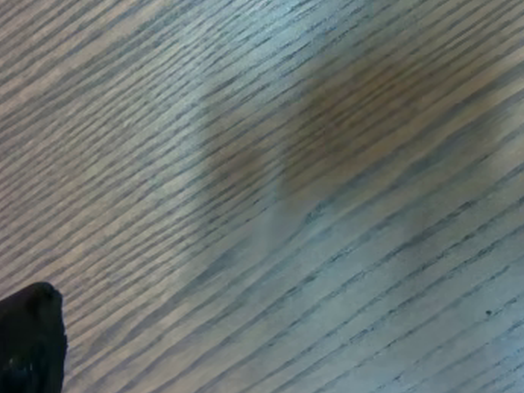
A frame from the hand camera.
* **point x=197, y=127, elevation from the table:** 0cm
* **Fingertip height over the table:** 9cm
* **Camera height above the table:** 18cm
